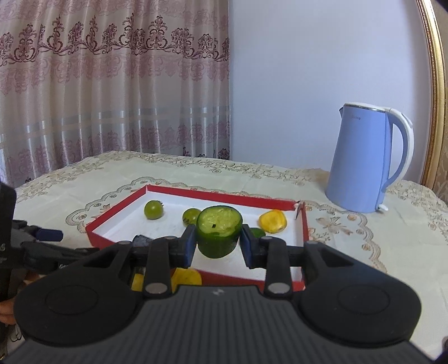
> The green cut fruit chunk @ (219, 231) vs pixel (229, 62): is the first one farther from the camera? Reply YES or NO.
NO.
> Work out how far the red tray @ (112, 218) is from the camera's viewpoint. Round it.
Approximately 33 cm.
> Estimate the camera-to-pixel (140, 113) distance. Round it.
Approximately 106 cm.
